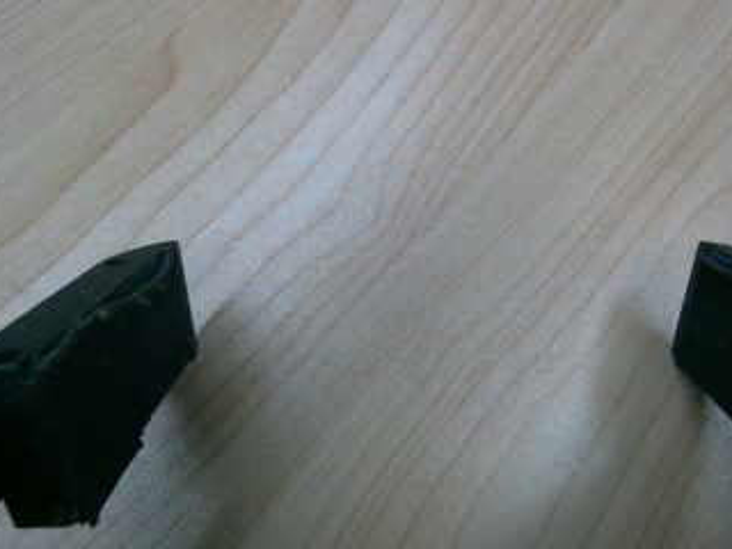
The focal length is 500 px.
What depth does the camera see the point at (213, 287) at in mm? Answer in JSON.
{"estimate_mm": 103}

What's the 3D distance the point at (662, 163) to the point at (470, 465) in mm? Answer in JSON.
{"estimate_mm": 80}

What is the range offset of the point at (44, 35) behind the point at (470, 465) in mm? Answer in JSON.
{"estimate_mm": 45}

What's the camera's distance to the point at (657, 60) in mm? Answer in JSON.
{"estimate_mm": 120}

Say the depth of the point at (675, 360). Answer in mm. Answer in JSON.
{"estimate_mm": 92}

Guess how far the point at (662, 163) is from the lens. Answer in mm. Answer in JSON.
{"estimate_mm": 109}

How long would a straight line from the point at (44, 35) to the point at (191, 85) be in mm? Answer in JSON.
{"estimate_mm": 43}

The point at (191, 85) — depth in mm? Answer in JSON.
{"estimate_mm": 123}

